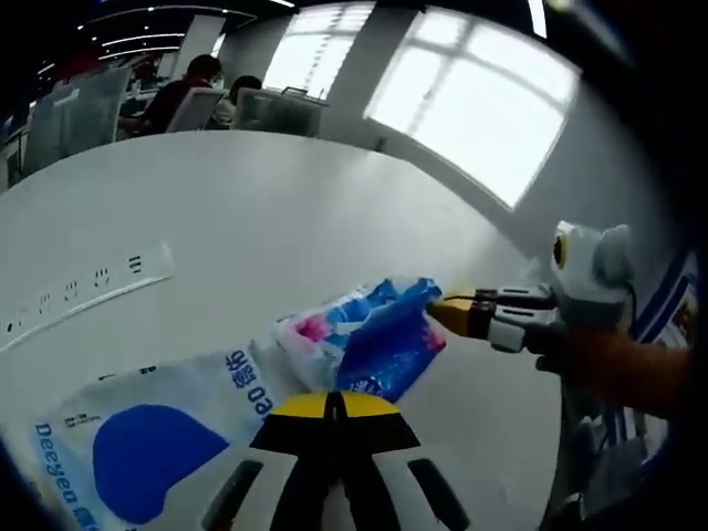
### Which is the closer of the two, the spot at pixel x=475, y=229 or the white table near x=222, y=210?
white table near x=222, y=210

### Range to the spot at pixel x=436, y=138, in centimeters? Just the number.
189.8

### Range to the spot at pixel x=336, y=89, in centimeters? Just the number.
232.6

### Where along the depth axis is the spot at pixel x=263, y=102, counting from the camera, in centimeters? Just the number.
89.7

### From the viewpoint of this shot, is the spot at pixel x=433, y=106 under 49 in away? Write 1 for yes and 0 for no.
0

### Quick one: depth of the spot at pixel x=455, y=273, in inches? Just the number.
16.1

